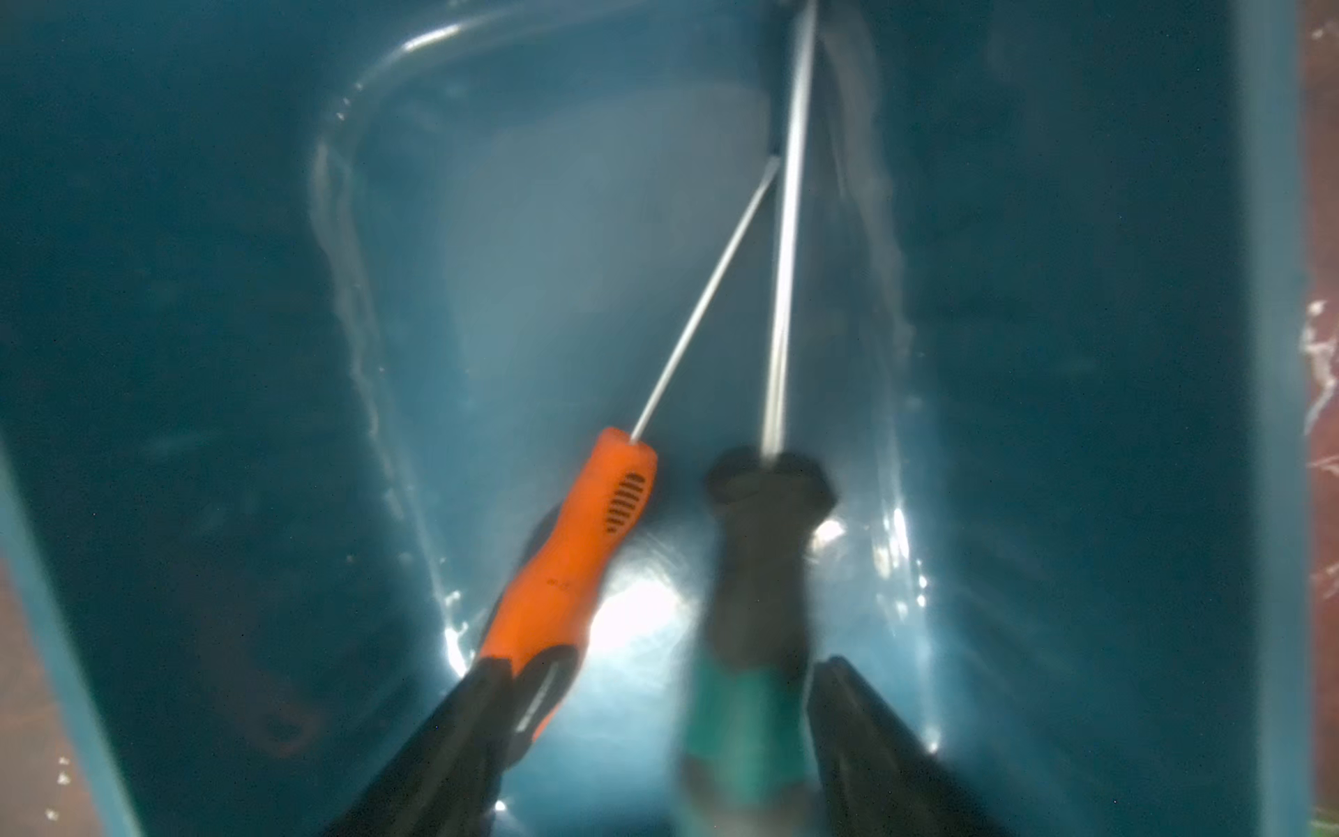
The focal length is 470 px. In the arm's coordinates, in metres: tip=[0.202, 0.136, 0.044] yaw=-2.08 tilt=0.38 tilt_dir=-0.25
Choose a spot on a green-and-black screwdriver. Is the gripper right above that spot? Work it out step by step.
Green-and-black screwdriver: pixel (754, 653)
Spot straight below the gripper: (673, 602)
Gap right in the picture ≈ 0.018 m
Gap up in the picture ≈ 0.004 m
Picture right, in the arm's axes = (cos(yaw), sin(yaw)) = (cos(-2.08), sin(-2.08)) = (-0.487, -0.873)
Picture up, in the arm's axes = (-sin(yaw), cos(yaw)) = (0.873, -0.487)
Move = gap right × picture right + gap up × picture up = 0.018 × (-0.487, -0.873) + 0.004 × (0.873, -0.487) = (-0.005, -0.018) m
New position = tip + move = (0.202, 0.136) + (-0.005, -0.018) = (0.197, 0.118) m
Distance to move = √((-0.005)² + (-0.018)²) = 0.019 m
Lined up (within 0.02 m)? 0.019 < 0.02, so yes
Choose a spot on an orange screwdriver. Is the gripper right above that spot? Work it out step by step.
Orange screwdriver: pixel (573, 559)
Spot straight below the gripper: (673, 602)
Gap right in the picture ≈ -0.021 m
Gap up in the picture ≈ 0.021 m
Picture right, in the arm's axes = (cos(yaw), sin(yaw)) = (cos(-2.08), sin(-2.08)) = (-0.487, -0.873)
Picture up, in the arm's axes = (-sin(yaw), cos(yaw)) = (0.873, -0.487)
Move = gap right × picture right + gap up × picture up = -0.021 × (-0.487, -0.873) + 0.021 × (0.873, -0.487) = (0.029, 0.008) m
New position = tip + move = (0.202, 0.136) + (0.029, 0.008) = (0.231, 0.144) m
Distance to move = √(0.029² + 0.008²) = 0.030 m
Lined up (within 0.02 m)? 0.030 ≥ 0.02, so no
